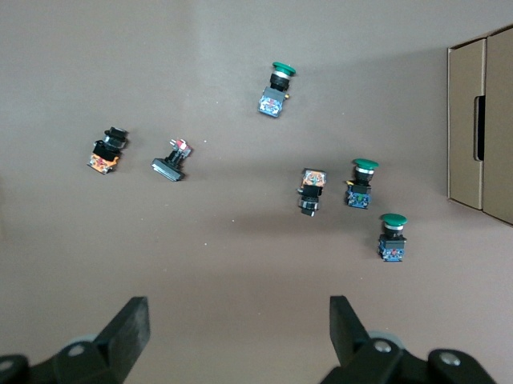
> From the tips of the fingers, how far forward along the approach axis is the cardboard box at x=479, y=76?
around 267 mm
> Identify whether the cardboard box is left or right of the gripper in the image.
right
> Give the up/down error between the gripper's forward axis and the cardboard box, measured in the wrist camera view.
up 186 mm
